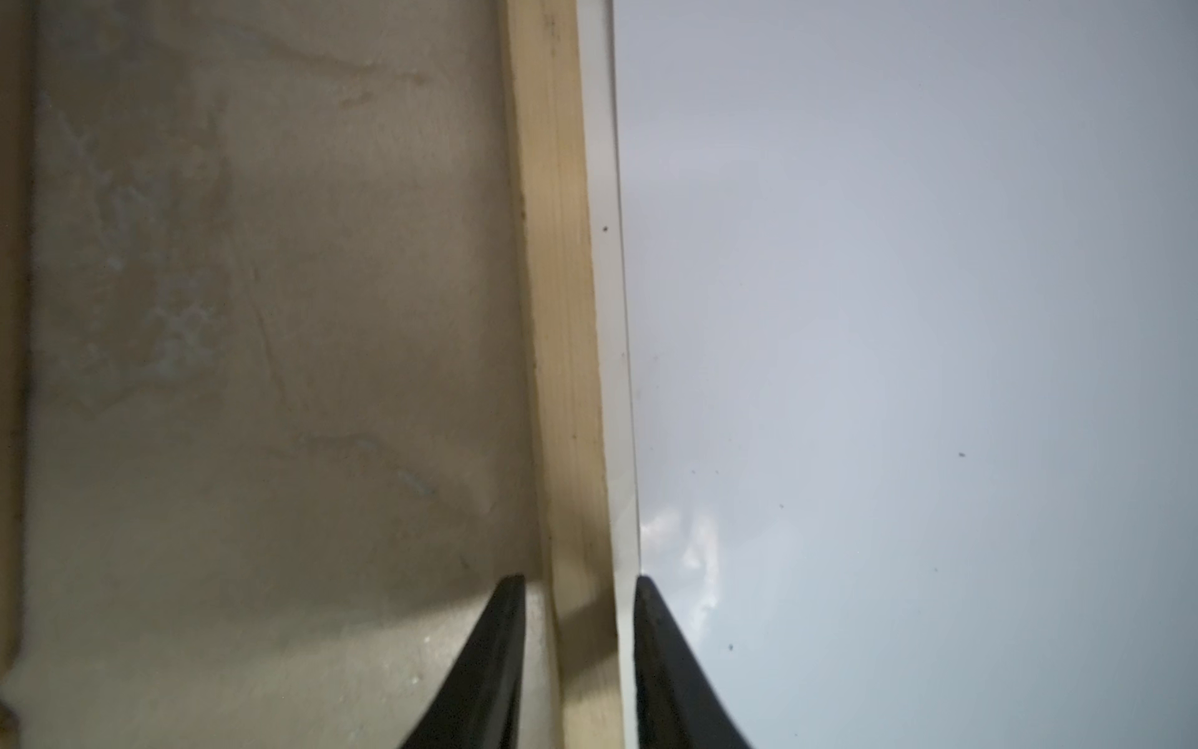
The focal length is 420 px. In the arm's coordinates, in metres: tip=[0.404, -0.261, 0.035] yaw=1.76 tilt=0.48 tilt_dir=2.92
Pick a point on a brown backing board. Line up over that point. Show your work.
Brown backing board: at (538, 35)
Where the gripper would land: (571, 599)
Error right in the picture ≈ -0.006 m
Error up in the picture ≈ 0.116 m
Picture right, in the arm's axes = (cos(yaw), sin(yaw)) = (cos(1.76), sin(1.76)) = (-0.188, 0.982)
Picture up, in the arm's axes = (-sin(yaw), cos(yaw)) = (-0.982, -0.188)
Move = error right × picture right + error up × picture up = -0.006 × (-0.188, 0.982) + 0.116 × (-0.982, -0.188) = (-0.113, -0.028) m
Target = tip + move = (0.404, -0.261) + (-0.113, -0.028) = (0.291, -0.289) m
Length of the move = √((-0.113)² + (-0.028)²) = 0.116 m
Lined up already (within 0.02 m)? 0.116 ≥ 0.02, so no
